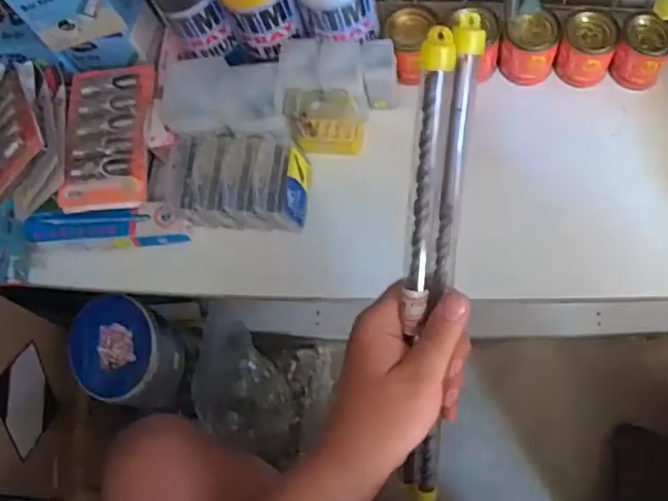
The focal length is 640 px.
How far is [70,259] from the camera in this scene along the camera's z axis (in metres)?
0.631

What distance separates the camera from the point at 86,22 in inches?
21.87

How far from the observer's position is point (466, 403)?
87.5 centimetres

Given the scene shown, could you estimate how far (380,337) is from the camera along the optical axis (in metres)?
0.396

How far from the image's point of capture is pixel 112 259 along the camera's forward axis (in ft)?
2.069

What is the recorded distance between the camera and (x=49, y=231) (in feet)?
2.052

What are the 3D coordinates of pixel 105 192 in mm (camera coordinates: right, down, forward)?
(-228, -51, 594)

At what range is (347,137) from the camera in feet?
1.991

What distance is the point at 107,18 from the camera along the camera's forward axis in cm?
55.3

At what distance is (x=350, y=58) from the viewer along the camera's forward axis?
0.524 meters
